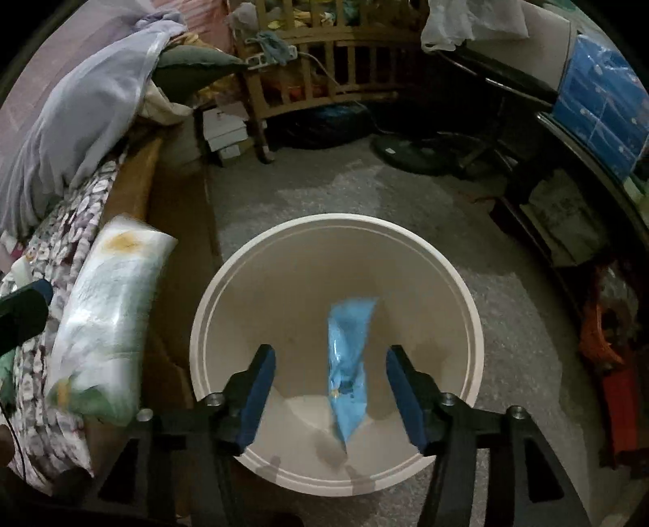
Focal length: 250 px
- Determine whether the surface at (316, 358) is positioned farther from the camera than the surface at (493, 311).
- No
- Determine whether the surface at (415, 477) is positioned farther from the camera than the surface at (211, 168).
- No
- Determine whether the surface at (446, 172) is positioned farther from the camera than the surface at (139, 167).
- Yes
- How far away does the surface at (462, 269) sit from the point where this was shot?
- Roughly 25.0 inches
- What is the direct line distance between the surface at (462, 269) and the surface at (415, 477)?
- Roughly 21.8 inches
